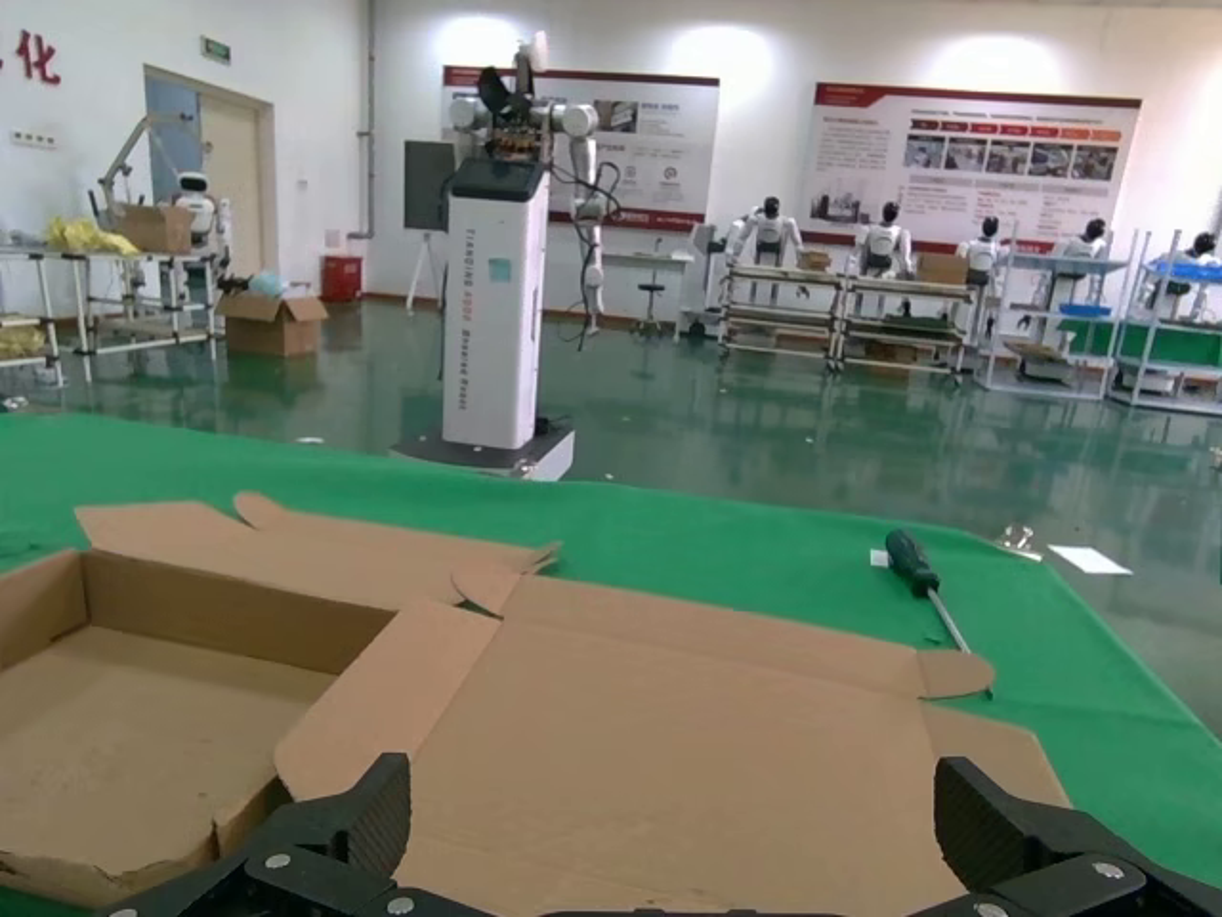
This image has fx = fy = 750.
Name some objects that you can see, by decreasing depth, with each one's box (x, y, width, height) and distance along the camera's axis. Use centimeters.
red bin: [321, 256, 42, 46]; 667.3 cm
wall poster board: [441, 67, 279, 166]; 636.4 cm
metal rack cart: [718, 264, 126, 103]; 629.9 cm
humanoid robot: [729, 197, 73, 109]; 618.3 cm
brown cardboard carton: [916, 254, 52, 33]; 601.4 cm
metal rack cart: [834, 277, 146, 107]; 596.5 cm
wall poster board: [800, 84, 340, 168]; 595.6 cm
metal rack cart: [978, 233, 160, 168]; 587.4 cm
humanoid robot: [1140, 233, 80, 90]; 530.5 cm
metal rack cart: [1109, 258, 113, 158]; 527.4 cm
brown cardboard carton: [218, 292, 110, 65]; 520.1 cm
brown cardboard carton: [116, 204, 77, 50]; 460.5 cm
yellow plastic bag: [48, 218, 91, 38]; 404.2 cm
metal rack cart: [0, 248, 63, 140]; 397.9 cm
white paper sheet: [1050, 544, 82, 31]; 287.2 cm
white mobile robot: [393, 34, 222, 446]; 258.3 cm
screwdriver: [886, 531, 86, 124]; 65.9 cm
brown cardboard carton: [0, 497, 537, 410]; 43.7 cm
open cardboard box: [48, 497, 1017, 420]; 33.5 cm

